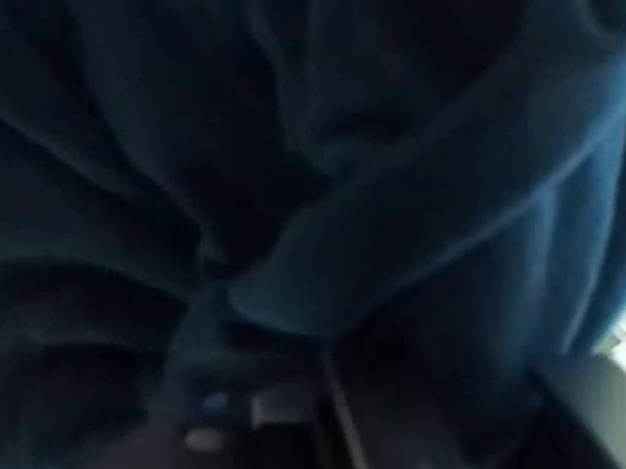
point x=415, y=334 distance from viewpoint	13cm
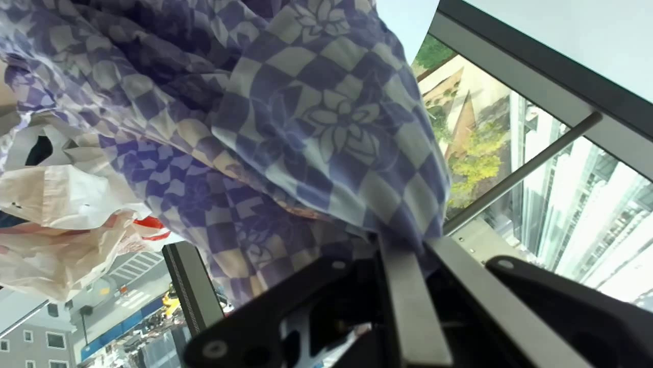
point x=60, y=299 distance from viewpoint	61cm
